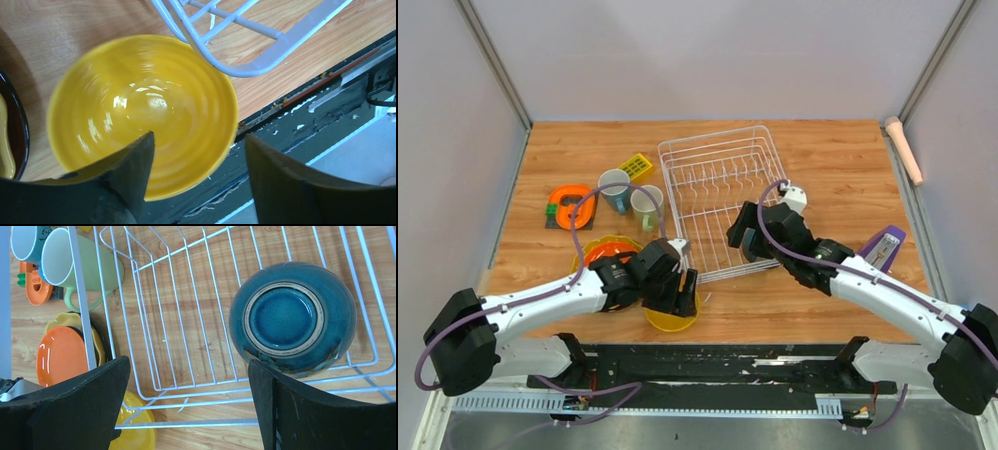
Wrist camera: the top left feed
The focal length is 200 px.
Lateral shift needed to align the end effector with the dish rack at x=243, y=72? 1.6 centimeters right.
